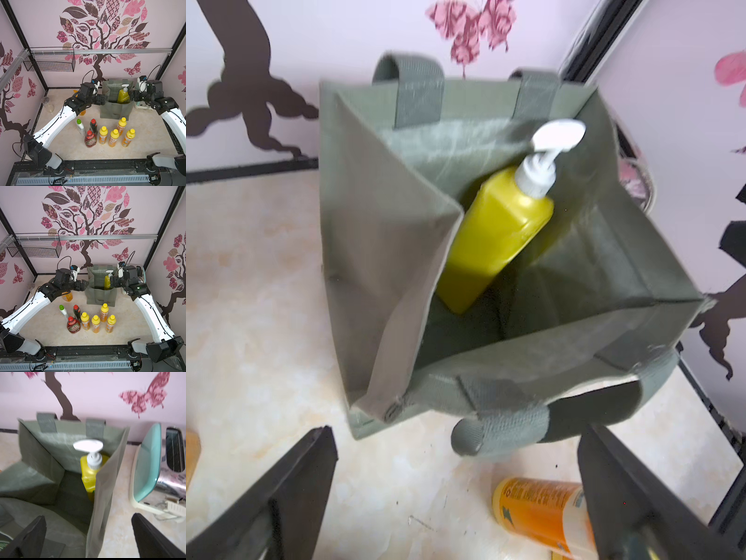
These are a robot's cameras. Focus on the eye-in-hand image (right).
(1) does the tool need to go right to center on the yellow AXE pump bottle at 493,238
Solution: Yes
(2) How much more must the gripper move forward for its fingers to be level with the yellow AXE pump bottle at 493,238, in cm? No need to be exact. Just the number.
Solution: 24
